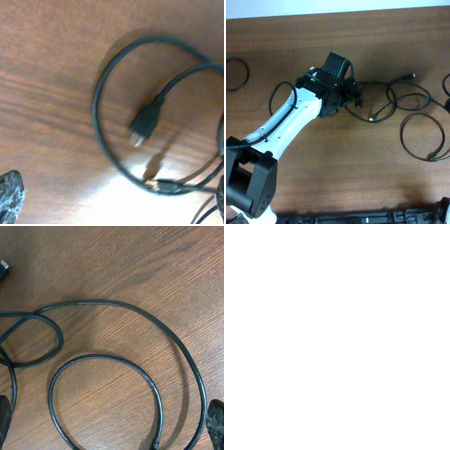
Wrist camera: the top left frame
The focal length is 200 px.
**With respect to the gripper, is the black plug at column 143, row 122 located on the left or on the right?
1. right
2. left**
1

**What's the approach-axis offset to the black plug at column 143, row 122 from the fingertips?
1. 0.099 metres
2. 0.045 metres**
1

